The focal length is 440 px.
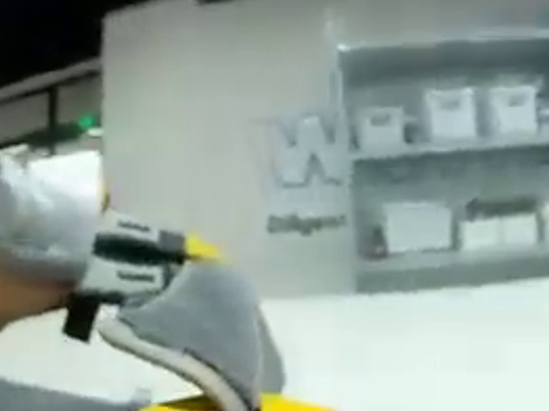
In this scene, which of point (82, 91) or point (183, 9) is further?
point (82, 91)

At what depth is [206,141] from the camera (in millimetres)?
2989

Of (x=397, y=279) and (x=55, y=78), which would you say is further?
(x=55, y=78)

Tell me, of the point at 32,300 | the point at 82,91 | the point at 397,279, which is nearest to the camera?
the point at 32,300

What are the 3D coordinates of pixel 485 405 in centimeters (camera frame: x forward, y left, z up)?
(39.9, -22.7, -21.1)

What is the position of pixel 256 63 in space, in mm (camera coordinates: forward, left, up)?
(2948, 111, 971)

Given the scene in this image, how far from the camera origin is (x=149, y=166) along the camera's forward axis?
115.28 inches

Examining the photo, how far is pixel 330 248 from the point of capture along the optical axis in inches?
110.69

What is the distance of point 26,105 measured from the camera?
12.594ft

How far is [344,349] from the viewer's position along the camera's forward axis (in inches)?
26.28

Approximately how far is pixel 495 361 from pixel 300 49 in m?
2.693

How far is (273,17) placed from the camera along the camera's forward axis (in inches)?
115.43

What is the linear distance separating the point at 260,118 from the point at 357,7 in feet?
3.399

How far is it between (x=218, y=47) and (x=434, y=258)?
6.602 feet

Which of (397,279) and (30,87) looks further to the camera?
(30,87)

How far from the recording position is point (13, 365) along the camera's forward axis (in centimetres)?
57.3

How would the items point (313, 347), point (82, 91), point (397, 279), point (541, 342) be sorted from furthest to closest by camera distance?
point (82, 91), point (397, 279), point (313, 347), point (541, 342)

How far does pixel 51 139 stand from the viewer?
377.0cm

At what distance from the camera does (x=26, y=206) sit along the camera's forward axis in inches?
8.42

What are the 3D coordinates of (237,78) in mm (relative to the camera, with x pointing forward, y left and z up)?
(2967, 243, 872)

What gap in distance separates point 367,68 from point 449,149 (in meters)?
0.781

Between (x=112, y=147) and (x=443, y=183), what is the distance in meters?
2.223

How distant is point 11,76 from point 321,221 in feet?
11.256
